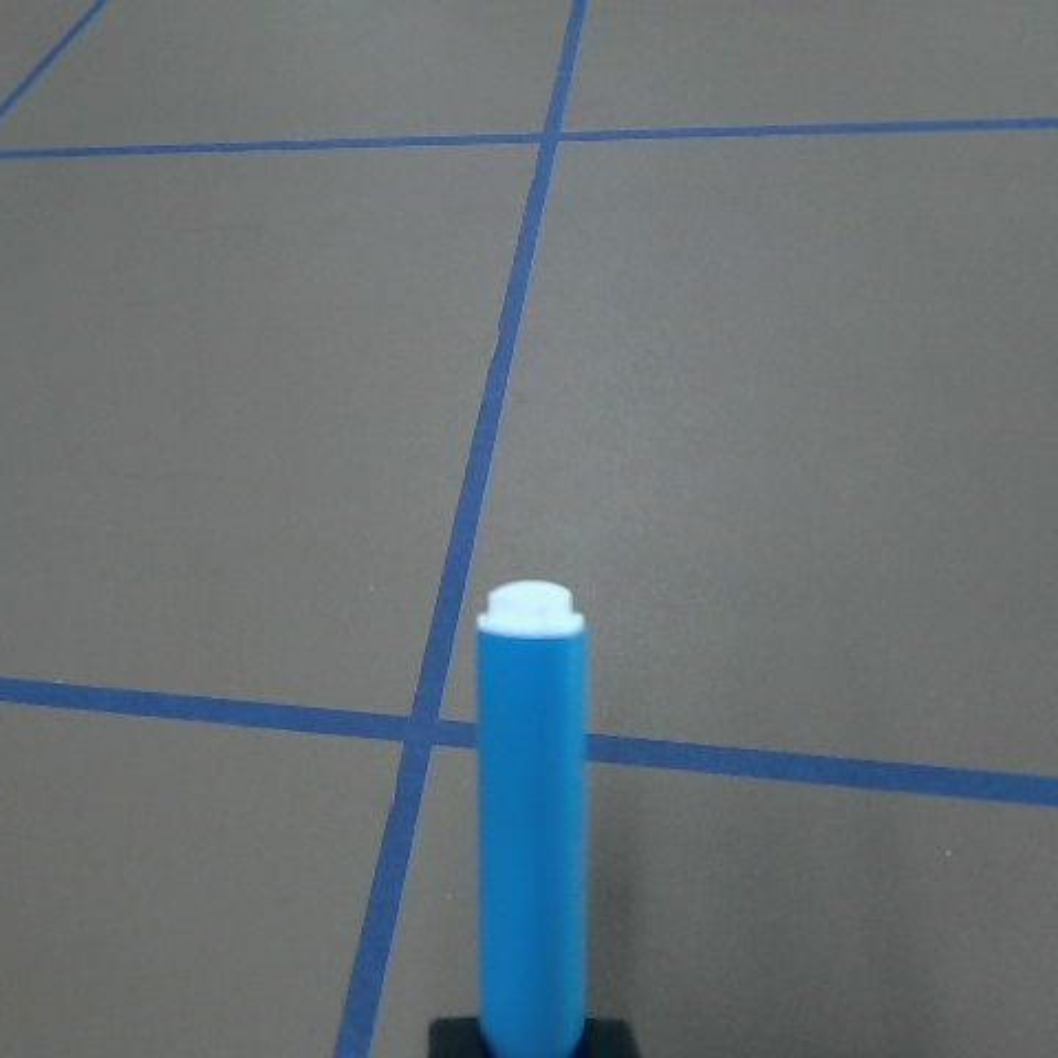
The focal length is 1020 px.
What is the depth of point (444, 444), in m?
0.451
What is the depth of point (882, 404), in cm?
43.2
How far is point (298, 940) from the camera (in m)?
0.315
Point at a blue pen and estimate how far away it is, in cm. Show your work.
Pixel: (532, 671)
Opposite edges: (479, 819), (585, 819)
Span in the image = 585 - 479 = 106 px
Real span ≈ 1.5 cm
Distance = focal length · real span / span in the image = 1020 · 1.5 / 106 = 14.4 cm
